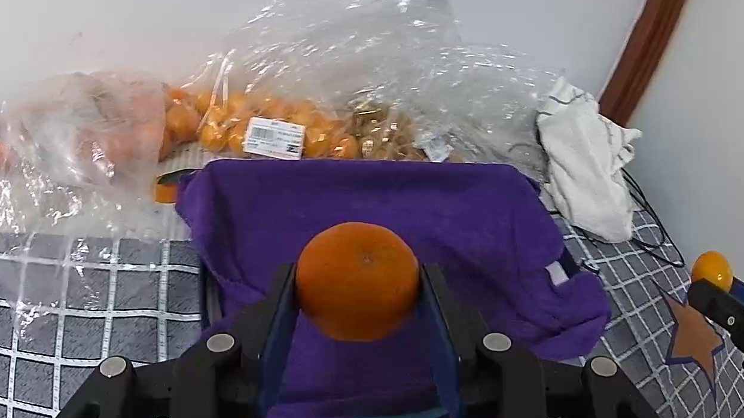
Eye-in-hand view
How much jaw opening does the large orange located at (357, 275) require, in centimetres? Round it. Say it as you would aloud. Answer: four centimetres
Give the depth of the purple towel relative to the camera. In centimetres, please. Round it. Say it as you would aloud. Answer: thirty-seven centimetres
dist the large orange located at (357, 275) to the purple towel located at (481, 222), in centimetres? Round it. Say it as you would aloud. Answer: twenty-nine centimetres
